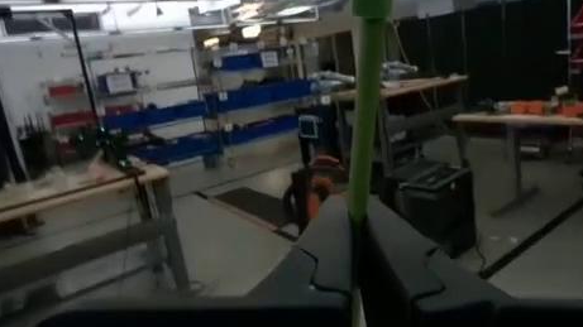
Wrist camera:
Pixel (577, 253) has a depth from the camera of 241 cm.
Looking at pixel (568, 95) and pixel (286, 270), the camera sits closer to pixel (286, 270).
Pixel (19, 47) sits 399 cm from the camera.
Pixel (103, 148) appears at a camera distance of 279 cm.
